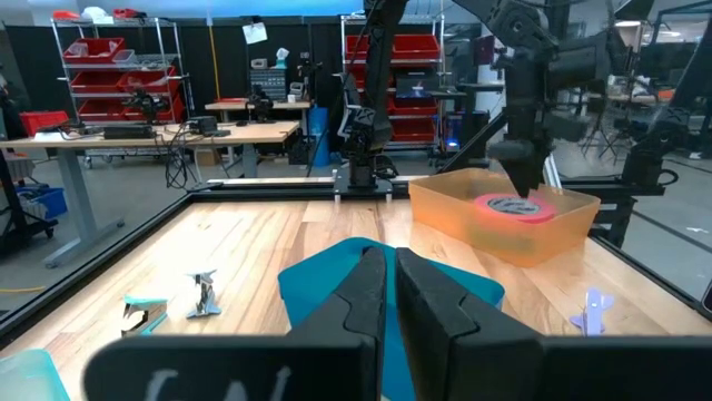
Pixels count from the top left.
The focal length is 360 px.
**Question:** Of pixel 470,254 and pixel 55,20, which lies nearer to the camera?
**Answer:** pixel 470,254

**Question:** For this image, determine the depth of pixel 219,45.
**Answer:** 4.238 meters

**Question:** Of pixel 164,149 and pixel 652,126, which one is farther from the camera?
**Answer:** pixel 164,149

